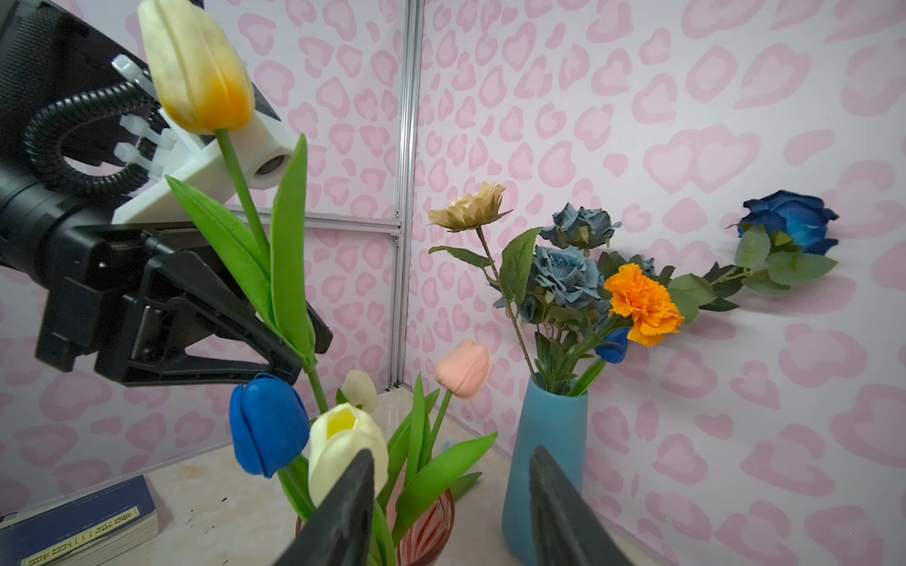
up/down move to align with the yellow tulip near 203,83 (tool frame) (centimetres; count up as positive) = 9.8
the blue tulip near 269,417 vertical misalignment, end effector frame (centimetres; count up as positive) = -3.2
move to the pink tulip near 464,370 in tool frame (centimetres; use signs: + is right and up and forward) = (1.2, -6.8, 11.7)
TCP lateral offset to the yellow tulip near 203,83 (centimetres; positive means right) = -9.5
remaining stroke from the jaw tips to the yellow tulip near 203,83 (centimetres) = 8.4
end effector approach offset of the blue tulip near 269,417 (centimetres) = 4.6
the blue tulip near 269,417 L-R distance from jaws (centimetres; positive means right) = -8.4
